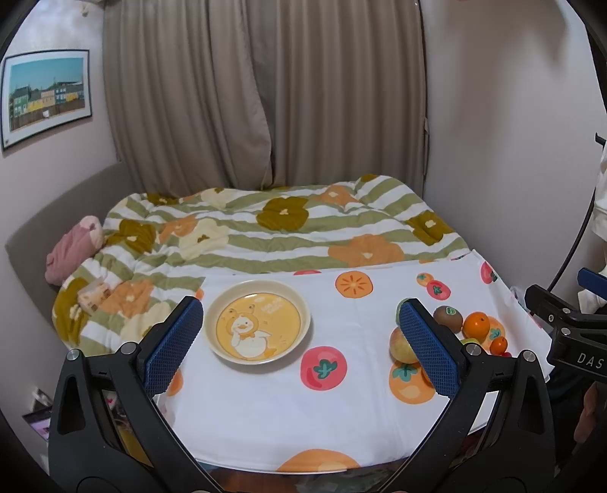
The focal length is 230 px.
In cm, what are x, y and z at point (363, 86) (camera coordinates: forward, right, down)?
(116.2, 36.2, -86.8)

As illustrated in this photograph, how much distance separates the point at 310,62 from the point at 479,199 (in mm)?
1163

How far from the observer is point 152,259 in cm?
87.0

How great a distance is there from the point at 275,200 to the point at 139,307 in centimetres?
81.6

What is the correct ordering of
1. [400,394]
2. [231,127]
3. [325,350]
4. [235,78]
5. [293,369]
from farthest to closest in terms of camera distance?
1. [231,127]
2. [235,78]
3. [325,350]
4. [293,369]
5. [400,394]

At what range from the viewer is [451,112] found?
0.97 m

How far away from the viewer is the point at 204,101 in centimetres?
115.4

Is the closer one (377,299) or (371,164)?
(377,299)

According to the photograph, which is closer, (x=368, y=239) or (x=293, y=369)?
(x=293, y=369)

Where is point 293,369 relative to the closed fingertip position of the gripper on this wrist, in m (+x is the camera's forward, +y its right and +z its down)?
(0.198, -0.014, 0.185)

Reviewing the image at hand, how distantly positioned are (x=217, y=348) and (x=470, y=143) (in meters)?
1.30

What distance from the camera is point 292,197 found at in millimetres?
1169

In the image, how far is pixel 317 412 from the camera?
0.859ft

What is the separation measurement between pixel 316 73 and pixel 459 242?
115.8 cm

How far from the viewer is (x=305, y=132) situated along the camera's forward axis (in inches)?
51.33

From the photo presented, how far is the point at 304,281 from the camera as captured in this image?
1.671 feet

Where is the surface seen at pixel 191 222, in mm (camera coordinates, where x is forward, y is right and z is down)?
(1079, -554, -48)

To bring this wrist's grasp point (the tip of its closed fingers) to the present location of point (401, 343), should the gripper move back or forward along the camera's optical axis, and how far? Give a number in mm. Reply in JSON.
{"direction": "forward", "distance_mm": 168}

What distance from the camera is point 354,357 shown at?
340 mm

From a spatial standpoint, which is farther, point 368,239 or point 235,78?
point 235,78

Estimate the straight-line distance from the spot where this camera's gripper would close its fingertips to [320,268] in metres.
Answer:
0.67

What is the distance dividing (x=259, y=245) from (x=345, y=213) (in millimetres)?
415

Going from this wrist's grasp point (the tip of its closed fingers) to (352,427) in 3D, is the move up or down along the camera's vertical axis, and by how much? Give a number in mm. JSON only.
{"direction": "down", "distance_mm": 236}

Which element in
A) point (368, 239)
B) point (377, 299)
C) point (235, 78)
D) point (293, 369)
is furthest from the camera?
point (235, 78)

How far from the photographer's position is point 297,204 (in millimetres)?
1110

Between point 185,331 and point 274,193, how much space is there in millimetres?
1187

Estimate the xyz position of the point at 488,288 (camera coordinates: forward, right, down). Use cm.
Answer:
(40.6, 43.6, 13.2)
